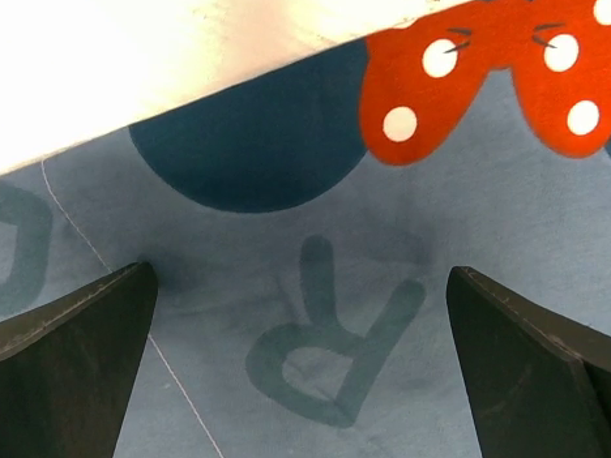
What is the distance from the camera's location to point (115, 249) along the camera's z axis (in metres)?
0.145

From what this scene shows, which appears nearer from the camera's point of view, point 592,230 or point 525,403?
point 525,403

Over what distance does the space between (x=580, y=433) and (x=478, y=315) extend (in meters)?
0.049

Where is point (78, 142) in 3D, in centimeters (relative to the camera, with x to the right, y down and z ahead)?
(-5.9, -2.2, 13.3)

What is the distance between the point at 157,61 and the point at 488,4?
3.37 inches

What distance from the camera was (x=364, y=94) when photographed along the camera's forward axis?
13.4 cm

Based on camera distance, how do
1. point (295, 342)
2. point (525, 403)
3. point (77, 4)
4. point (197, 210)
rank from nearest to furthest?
point (525, 403) < point (77, 4) < point (197, 210) < point (295, 342)

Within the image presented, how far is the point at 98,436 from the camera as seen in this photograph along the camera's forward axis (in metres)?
0.116

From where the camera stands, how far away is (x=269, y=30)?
4.98 inches

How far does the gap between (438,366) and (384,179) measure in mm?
70

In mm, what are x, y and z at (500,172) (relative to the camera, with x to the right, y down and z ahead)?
(57, -16, 146)

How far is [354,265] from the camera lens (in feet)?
0.504

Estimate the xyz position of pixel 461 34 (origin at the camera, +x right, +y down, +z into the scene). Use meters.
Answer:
(0.041, -0.051, 0.130)

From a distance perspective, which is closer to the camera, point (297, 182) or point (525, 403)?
point (525, 403)

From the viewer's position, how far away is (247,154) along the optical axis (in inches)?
5.42

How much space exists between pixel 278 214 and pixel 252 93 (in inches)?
1.35

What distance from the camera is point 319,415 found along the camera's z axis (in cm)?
17.5

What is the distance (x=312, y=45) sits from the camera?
0.422ft

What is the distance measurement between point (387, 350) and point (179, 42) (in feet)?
0.366

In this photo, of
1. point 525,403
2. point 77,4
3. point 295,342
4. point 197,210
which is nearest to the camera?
point 525,403

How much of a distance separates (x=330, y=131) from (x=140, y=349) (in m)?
0.079

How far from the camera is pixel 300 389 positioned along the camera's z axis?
0.559 ft
